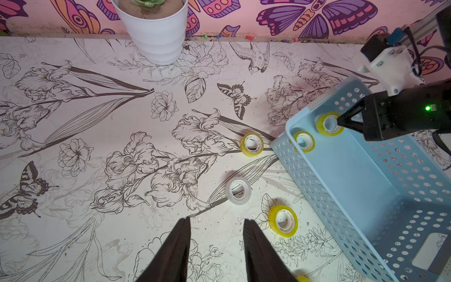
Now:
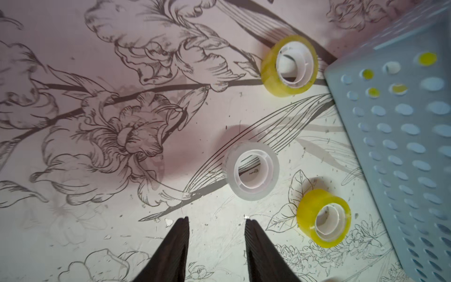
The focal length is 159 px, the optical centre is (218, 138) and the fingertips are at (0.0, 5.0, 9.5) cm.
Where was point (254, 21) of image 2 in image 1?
[235, 127]
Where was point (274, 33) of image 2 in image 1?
[244, 130]
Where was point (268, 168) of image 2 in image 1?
[247, 191]
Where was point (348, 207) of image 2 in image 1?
[294, 213]
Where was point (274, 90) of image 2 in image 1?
[246, 154]
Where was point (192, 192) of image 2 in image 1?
[210, 203]
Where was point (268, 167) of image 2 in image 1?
[248, 190]
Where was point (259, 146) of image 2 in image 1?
[241, 179]
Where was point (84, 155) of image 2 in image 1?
[166, 184]
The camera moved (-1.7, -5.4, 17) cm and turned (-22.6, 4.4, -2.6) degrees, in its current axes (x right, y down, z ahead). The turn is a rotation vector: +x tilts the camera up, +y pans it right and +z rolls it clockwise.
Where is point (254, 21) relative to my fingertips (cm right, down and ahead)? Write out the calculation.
Match in image 1: (235, 127)
Lens distortion: small, but non-square pixels can throw off triangulation
Depth by eye ≈ 14.1 cm
Right of the camera ≈ 3.3 cm
Down from the camera ≈ -9.7 cm
Offset = (right, down, depth) − fingertips = (3.3, -9.7, 14.1) − (0.0, 5.0, 9.5) = (3.3, -14.7, 4.6) cm
Is that point where the fingertips would close? no
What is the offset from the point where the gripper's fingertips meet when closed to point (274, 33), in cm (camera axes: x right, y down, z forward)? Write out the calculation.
Match in image 1: (244, 130)
Lens distortion: small
Corrected for the turn = (244, 130) rotated by (22.6, -4.4, 2.6) degrees = (235, 64)
Shift in x = 235 − 274 = -39 px
Pixels from centre = 235 − 218 = 17 px
Depth = (focal length × move right − pixels from centre × move ahead) / shift = (159 × (-1.7) − 17 × 17) / (-39) = (-270.3 − 289) / (-39) = -559.3 / (-39) = 14.3 cm
Right of the camera ≈ 5.1 cm
Down from the camera ≈ -8.9 cm
Offset = (right, down, depth) − fingertips = (5.1, -8.9, 14.3) − (0.0, 5.0, 9.5) = (5.1, -13.9, 4.8) cm
Is that point where the fingertips would close? no
